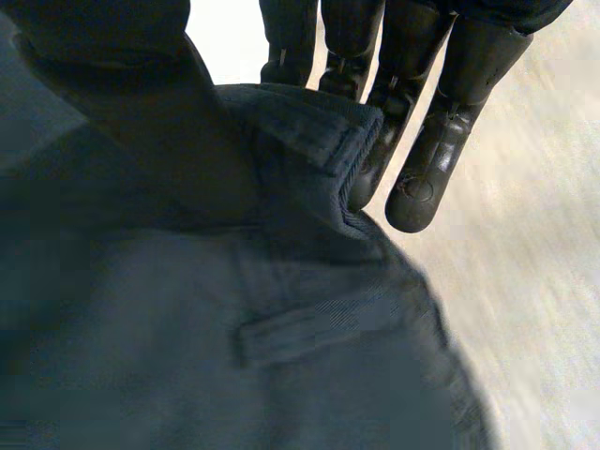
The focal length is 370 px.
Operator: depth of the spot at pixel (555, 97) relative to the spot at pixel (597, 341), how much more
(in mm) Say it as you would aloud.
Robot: one hundred twelve millimetres
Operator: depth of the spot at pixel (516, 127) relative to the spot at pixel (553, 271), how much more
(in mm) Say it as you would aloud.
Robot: eighty-one millimetres
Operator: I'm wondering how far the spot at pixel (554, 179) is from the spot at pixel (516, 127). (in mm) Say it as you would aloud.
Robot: one hundred three millimetres
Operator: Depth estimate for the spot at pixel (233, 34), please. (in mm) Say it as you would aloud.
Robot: five hundred four millimetres
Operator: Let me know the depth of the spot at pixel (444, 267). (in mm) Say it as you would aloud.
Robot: five hundred sixty-three millimetres
